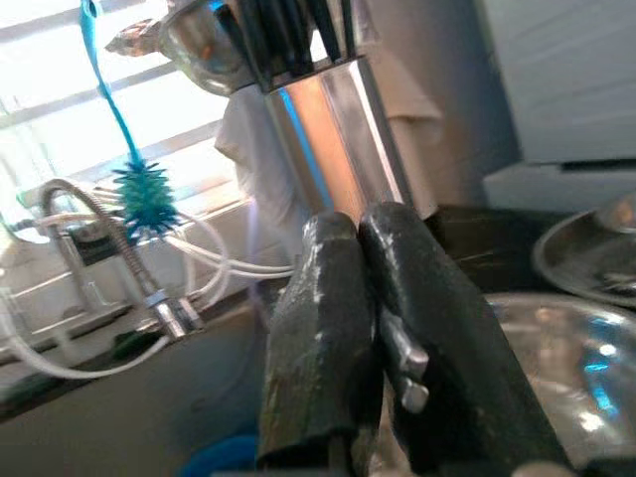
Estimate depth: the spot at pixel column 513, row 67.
About 46.3cm.

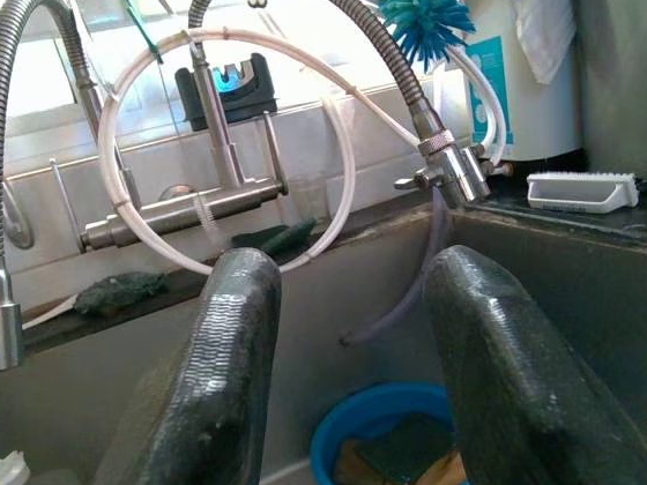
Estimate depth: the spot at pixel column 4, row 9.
About 25.9cm.

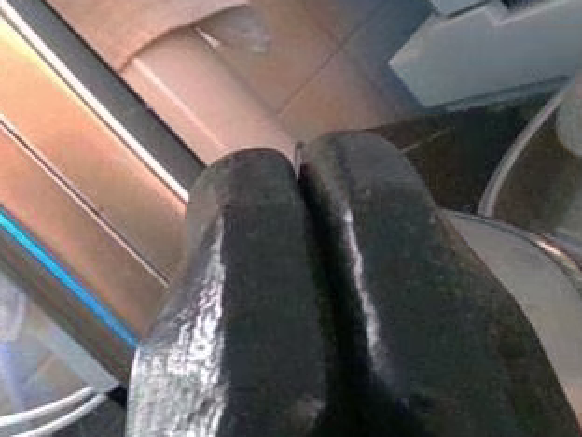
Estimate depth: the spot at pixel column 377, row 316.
About 6.4cm.

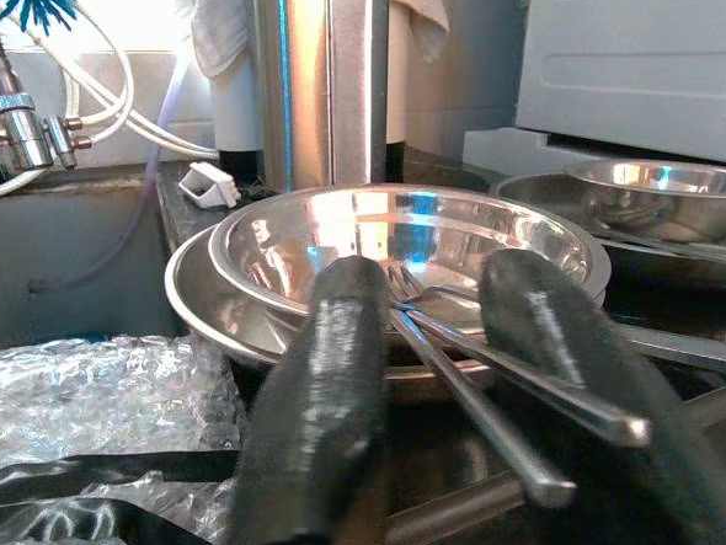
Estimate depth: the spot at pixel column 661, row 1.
About 39.4cm.

